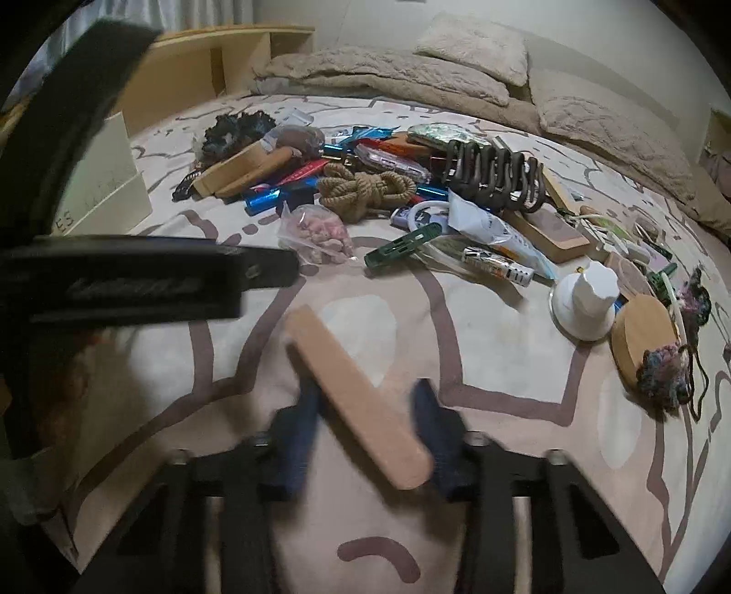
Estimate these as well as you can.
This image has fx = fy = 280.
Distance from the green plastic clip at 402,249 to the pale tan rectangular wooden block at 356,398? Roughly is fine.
Around 4 inches, point to point.
